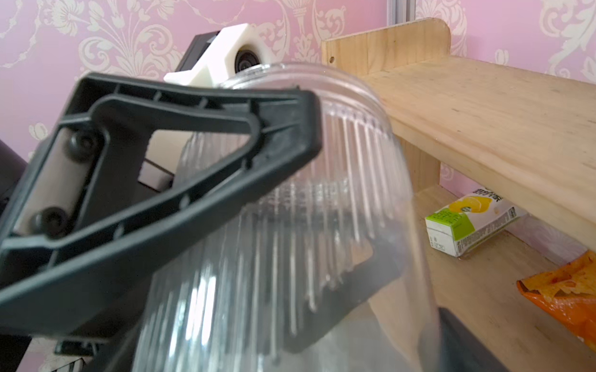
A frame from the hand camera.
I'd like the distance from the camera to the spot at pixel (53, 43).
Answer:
41 cm.
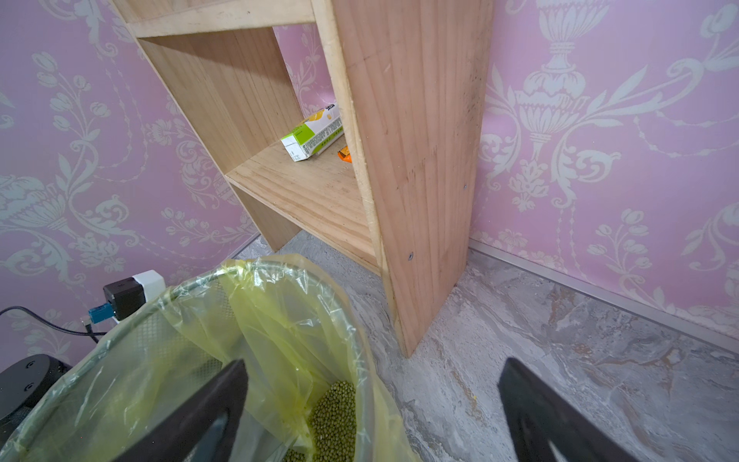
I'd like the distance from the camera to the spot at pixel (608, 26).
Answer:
26 cm.
